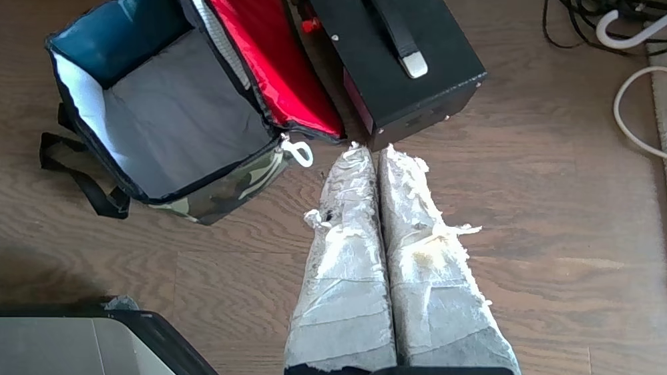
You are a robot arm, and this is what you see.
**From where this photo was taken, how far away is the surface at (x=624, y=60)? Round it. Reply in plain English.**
Its depth is about 28 inches.

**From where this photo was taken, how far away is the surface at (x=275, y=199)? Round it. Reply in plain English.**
Its depth is about 27 inches.

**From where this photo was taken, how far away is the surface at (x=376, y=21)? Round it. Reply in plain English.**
Its depth is about 23 inches.

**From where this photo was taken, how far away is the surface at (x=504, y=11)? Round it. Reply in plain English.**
Its depth is about 29 inches.

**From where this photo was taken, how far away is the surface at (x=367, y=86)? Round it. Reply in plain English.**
Its depth is about 22 inches.

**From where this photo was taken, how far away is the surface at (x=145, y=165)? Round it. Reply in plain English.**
Its depth is about 25 inches.

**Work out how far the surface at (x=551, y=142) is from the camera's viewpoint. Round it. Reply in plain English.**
Roughly 27 inches.

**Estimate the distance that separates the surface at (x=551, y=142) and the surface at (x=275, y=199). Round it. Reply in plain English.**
I'd say 18 inches.

